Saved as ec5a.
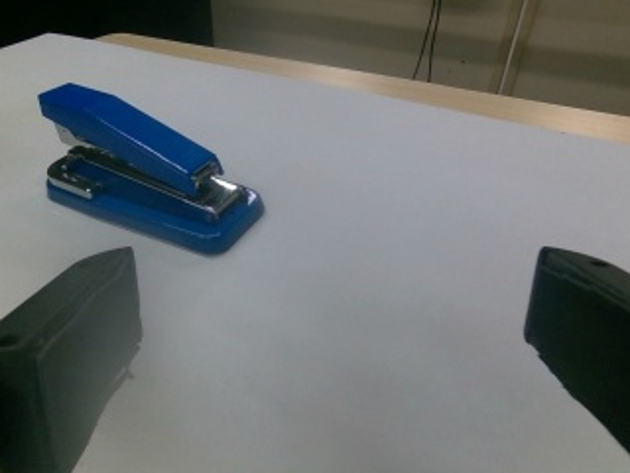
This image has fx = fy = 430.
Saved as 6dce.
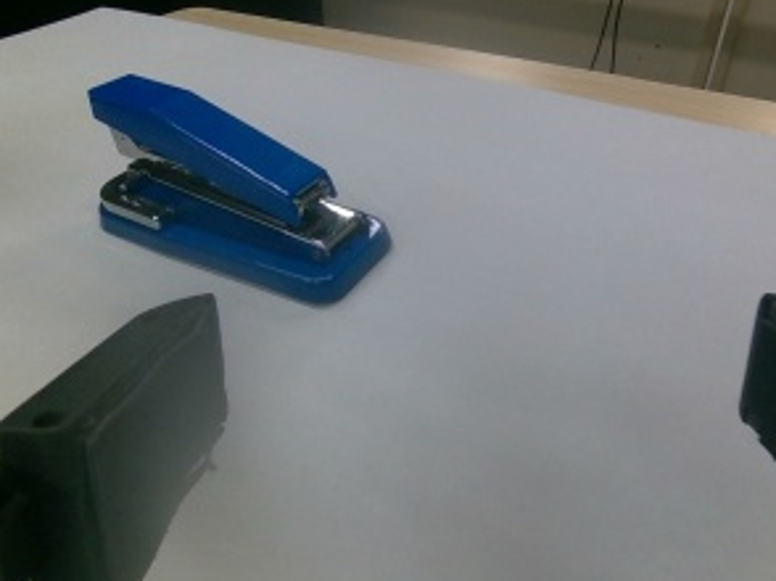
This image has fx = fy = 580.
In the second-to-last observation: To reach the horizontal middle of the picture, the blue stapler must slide right.
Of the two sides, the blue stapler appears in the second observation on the left.
